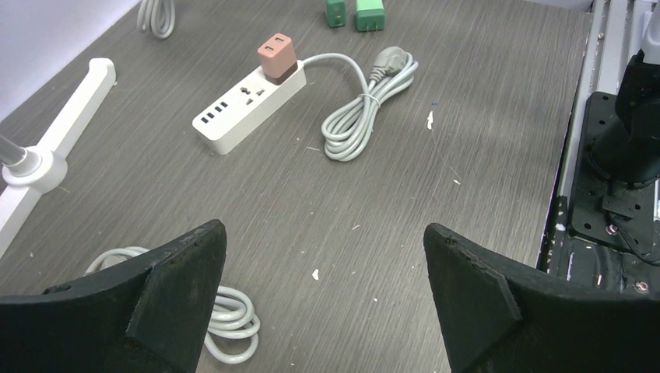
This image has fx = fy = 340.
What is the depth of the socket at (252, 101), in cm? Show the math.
Real size ≈ 5.7 cm
Edges: (237, 84), (267, 118)
Size in pixels = sqrt((267 - 237)^2 + (118 - 84)^2) = 45 px
Distance from the camera = focal length * real size / size in pixels = 340 * 5.7 / 45 = 43.1 cm
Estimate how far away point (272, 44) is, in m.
0.392
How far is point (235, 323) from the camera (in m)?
0.288
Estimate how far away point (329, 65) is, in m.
0.474
